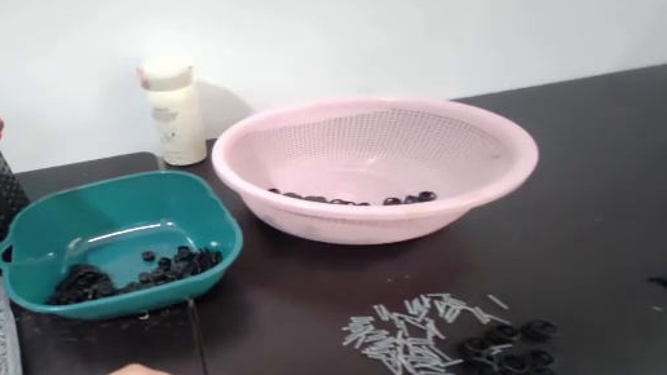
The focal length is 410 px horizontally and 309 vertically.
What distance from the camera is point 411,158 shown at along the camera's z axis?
525mm

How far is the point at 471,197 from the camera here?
390 millimetres

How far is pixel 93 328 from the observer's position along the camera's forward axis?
323 mm

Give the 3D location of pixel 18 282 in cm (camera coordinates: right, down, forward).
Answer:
(-24.9, 10.0, 26.9)

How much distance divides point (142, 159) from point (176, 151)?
0.372 ft

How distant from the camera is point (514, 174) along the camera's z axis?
425 millimetres

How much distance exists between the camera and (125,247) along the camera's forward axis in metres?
0.413

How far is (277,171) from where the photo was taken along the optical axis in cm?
53.1

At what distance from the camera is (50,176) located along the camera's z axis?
0.637 metres

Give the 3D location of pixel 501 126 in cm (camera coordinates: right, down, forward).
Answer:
(14.6, -7.3, 50.9)

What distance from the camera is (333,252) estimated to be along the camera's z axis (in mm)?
494

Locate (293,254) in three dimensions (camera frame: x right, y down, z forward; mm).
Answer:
(-42, 100, 484)

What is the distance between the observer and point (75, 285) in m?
0.336
